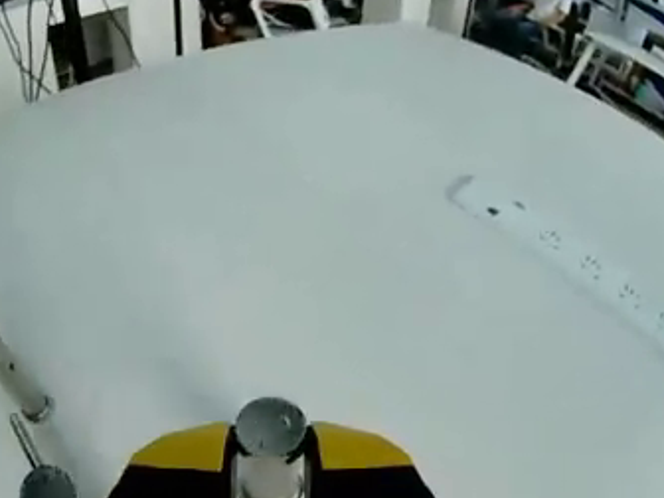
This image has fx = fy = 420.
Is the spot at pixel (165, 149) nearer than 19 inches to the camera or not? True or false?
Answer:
True
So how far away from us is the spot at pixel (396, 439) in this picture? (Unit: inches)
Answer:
Its depth is about 7.2 inches.
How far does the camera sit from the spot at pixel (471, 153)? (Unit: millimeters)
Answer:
Looks like 404 millimeters.
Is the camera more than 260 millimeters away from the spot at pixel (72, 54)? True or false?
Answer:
True
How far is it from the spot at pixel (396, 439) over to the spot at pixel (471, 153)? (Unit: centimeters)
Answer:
Best guess: 30.9 centimeters.
